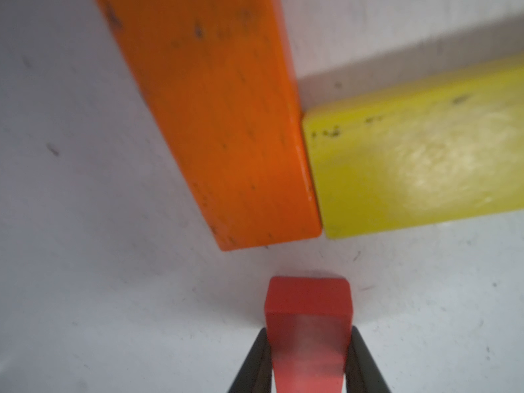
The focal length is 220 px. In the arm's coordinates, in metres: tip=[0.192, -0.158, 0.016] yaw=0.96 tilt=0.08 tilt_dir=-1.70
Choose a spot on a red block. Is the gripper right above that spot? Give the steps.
Red block: pixel (309, 305)
Going straight down, the gripper lands at: (294, 332)
Gap right in the picture ≈ 0.006 m
Gap up in the picture ≈ 0.028 m
Picture right, in the arm's axes = (cos(yaw), sin(yaw)) = (cos(0.96), sin(0.96)) = (0.574, 0.819)
Picture up, in the arm's axes = (-sin(yaw), cos(yaw)) = (-0.819, 0.574)
Move = gap right × picture right + gap up × picture up = 0.006 × (0.574, 0.819) + 0.028 × (-0.819, 0.574) = (-0.019, 0.021) m
Target = tip + move = (0.192, -0.158) + (-0.019, 0.021) = (0.173, -0.137) m
Distance to move = √((-0.019)² + 0.021²) = 0.028 m
Lined up (within 0.02 m)? 0.028 ≥ 0.02, so no
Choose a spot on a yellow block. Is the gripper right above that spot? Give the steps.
Yellow block: pixel (477, 140)
Going straight down, the gripper lands at: (294, 332)
Gap right in the picture ≈ 0.038 m
Gap up in the picture ≈ 0.079 m
Picture right, in the arm's axes = (cos(yaw), sin(yaw)) = (cos(0.96), sin(0.96)) = (0.574, 0.819)
Picture up, in the arm's axes = (-sin(yaw), cos(yaw)) = (-0.819, 0.574)
Move = gap right × picture right + gap up × picture up = 0.038 × (0.574, 0.819) + 0.079 × (-0.819, 0.574) = (-0.043, 0.076) m
Target = tip + move = (0.192, -0.158) + (-0.043, 0.076) = (0.149, -0.082) m
Distance to move = √((-0.043)² + 0.076²) = 0.087 m
Lined up (within 0.02 m)? 0.087 ≥ 0.02, so no
